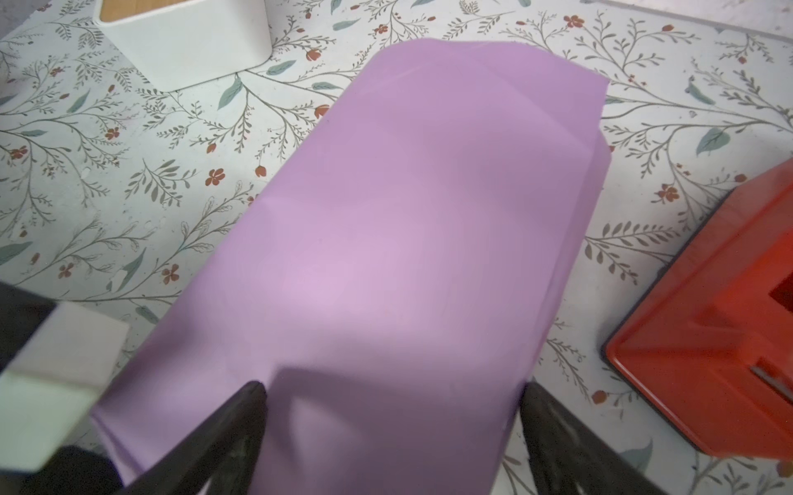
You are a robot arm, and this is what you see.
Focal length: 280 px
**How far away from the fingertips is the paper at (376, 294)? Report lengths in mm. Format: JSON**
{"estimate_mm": 34}

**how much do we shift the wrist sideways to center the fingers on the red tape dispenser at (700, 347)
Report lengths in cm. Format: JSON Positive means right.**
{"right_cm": 12.3}

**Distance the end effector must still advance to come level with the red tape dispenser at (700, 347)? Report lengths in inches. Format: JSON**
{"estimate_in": 0.8}

